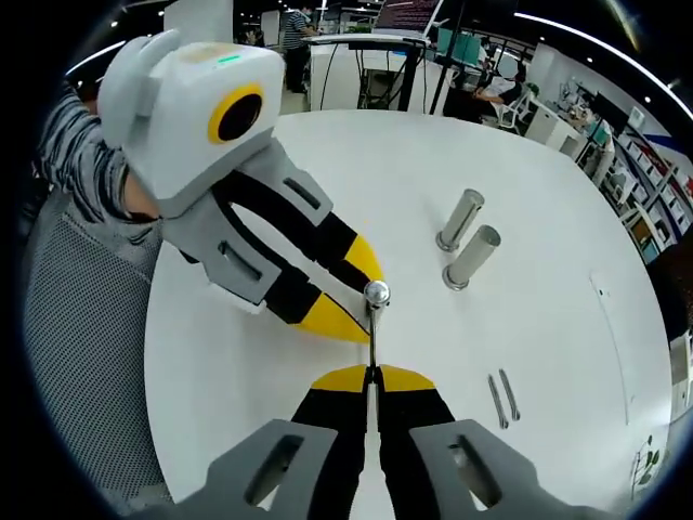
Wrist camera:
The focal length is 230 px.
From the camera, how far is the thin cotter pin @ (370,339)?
12.8 cm.
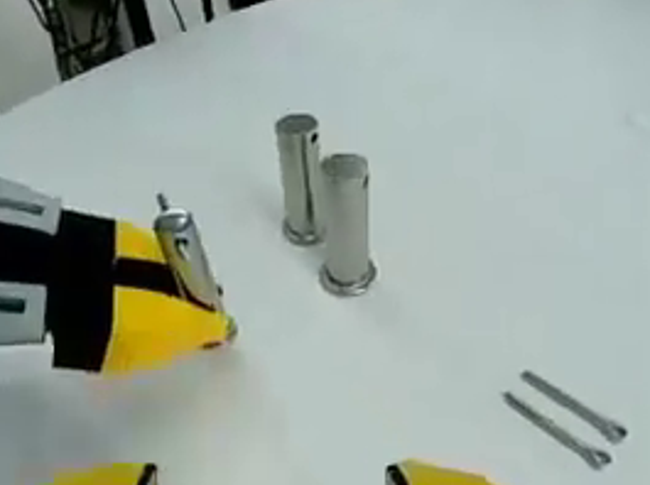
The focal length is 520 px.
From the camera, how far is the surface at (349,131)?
34.8 cm.
